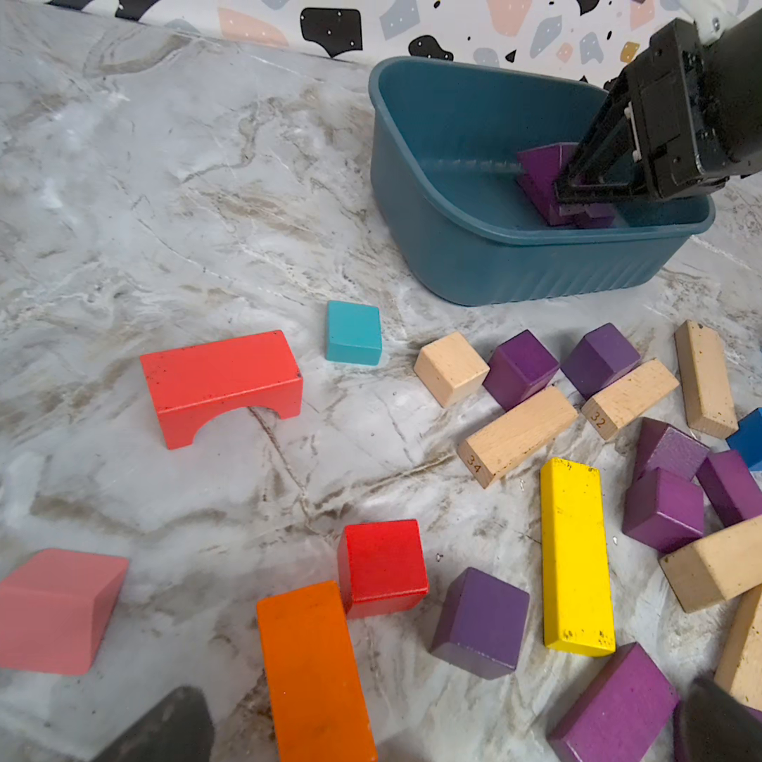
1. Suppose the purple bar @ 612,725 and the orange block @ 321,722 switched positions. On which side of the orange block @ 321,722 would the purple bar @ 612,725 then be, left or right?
left
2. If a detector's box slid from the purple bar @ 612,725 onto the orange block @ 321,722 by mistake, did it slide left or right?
left
